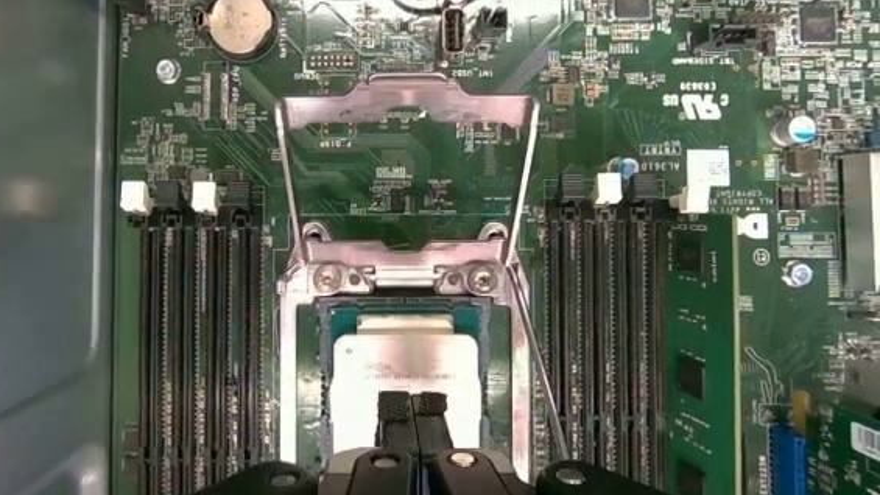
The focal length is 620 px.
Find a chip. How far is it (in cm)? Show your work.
Location: (820, 17)
Endpoints: (818, 3), (818, 42)
Span in pixels = 42 - 3 = 39 px
True span ~ 1.2 cm
Depth = focal length * true span / span in pixels = 620 * 1.2 / 39 = 19.1 cm
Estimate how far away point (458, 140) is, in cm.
19.2
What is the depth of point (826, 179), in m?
0.19
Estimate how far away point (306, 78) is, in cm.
19.4
